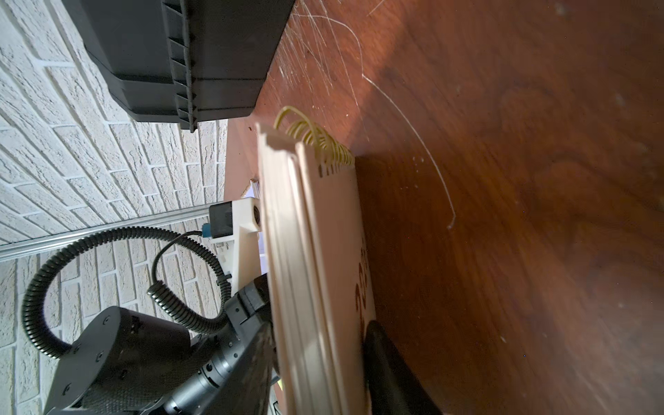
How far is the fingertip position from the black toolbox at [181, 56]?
25.9 cm

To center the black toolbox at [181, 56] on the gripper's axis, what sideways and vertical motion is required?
left 13.6 cm; up 10.6 cm

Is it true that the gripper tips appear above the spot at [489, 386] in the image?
yes

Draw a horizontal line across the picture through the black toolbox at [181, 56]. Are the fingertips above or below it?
below

